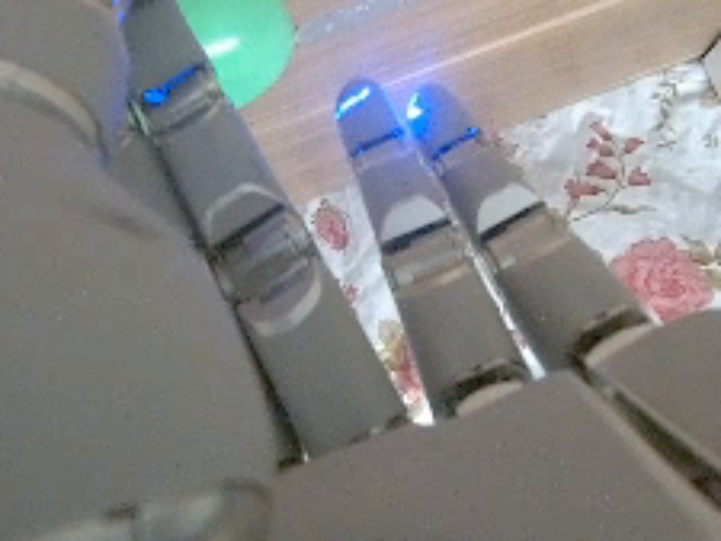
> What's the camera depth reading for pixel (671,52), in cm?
62.0 cm.
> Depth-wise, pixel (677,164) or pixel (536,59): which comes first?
Pixel (536,59).
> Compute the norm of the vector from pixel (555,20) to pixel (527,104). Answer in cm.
13.2 cm.
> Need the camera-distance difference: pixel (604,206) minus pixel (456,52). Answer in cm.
13.3 cm.
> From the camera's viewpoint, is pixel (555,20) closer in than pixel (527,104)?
Yes.
